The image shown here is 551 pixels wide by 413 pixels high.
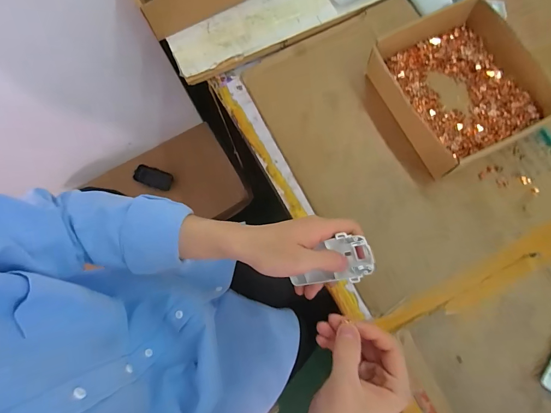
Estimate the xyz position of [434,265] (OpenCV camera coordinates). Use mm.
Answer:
(213, 79, 427)

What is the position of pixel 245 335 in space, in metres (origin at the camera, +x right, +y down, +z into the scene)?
(-0.044, 0.190, 0.479)

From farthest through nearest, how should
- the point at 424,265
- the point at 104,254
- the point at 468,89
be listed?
the point at 468,89 > the point at 424,265 > the point at 104,254

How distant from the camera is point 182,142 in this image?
0.944m

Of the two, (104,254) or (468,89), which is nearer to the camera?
(104,254)

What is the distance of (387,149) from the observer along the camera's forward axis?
47.9 cm

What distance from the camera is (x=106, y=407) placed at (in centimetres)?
28.6

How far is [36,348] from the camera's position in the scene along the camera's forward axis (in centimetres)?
27.0

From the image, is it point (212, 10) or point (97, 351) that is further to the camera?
point (212, 10)

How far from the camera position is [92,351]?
319 millimetres

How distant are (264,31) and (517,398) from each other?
2.022ft

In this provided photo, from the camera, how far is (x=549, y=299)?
15.90 inches

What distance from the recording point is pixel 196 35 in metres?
0.528

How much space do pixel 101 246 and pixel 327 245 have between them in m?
0.255

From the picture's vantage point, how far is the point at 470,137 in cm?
43.8

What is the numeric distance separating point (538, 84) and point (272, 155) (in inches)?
14.88

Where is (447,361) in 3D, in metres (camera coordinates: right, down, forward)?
(0.213, 0.192, 0.397)

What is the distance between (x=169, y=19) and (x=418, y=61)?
39.1cm

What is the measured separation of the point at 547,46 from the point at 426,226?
362mm

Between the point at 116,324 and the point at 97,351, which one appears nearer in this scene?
the point at 97,351

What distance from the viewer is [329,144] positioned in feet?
1.623

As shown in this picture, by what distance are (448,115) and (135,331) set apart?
0.537m

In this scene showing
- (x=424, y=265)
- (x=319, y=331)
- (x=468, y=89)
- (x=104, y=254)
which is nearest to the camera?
(x=319, y=331)
